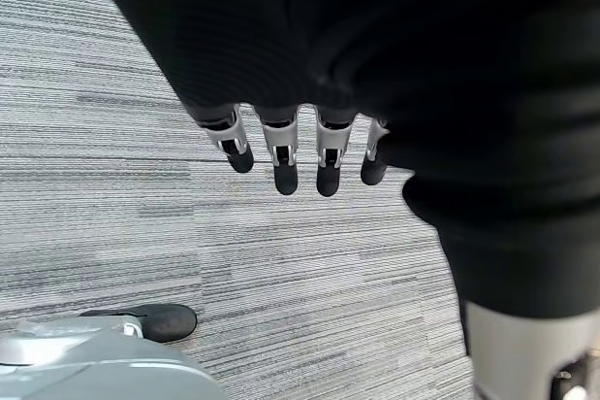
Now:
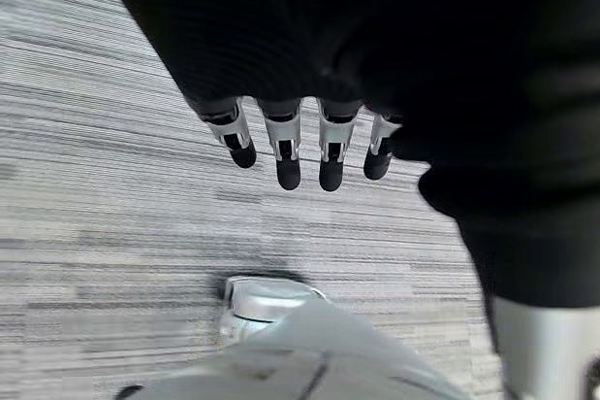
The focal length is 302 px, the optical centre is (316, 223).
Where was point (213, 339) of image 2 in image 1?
hidden
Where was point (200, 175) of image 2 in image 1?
[117, 193]
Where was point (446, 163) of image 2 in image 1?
on the gripper
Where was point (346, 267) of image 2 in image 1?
[294, 267]
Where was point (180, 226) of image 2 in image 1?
[103, 253]
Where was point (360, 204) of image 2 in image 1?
[301, 200]
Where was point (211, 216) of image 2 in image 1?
[138, 237]
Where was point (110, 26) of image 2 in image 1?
out of view
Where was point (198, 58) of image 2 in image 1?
on the gripper
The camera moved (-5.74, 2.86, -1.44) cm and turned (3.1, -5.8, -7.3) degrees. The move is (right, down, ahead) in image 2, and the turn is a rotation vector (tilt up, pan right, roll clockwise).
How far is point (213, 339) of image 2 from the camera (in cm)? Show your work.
In image 1: hidden, so can't triangulate
Estimated depth ≈ 50.8 cm
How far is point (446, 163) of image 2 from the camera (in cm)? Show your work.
In image 1: it moves with the camera, so can't triangulate
Estimated depth ≈ 6.8 cm
